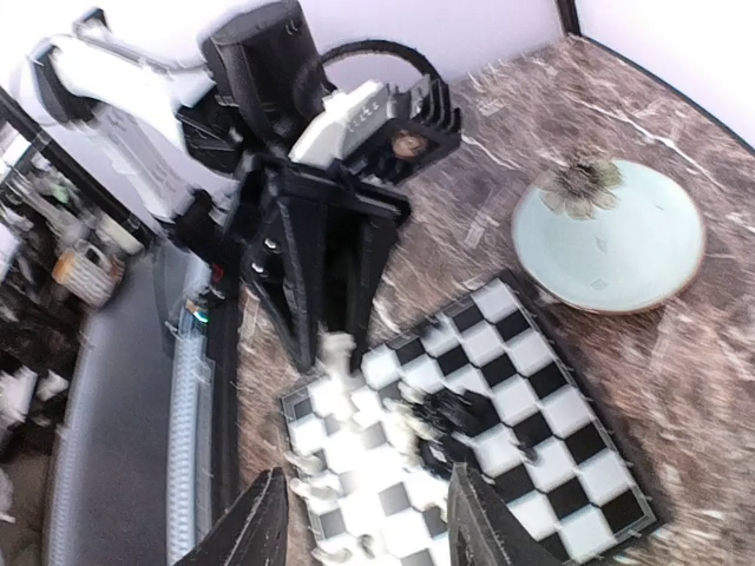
**How far off is the round pale green flower-print plate near column 622, row 258 from whoever took this picture?**
13.2 inches.

**What forward distance along the gripper's pointing direction separates the fingertips from the white pawn near column 310, row 465?**
That'd be 7.1 inches.

**Could you tell me how far to the left or right the white pawn near column 310, row 465 is from the fingers?**
About 2.1 inches to the left, I think.

**Operator check: the round pale green flower-print plate near column 622, row 258 left or right of TCP?**
I'd say right.

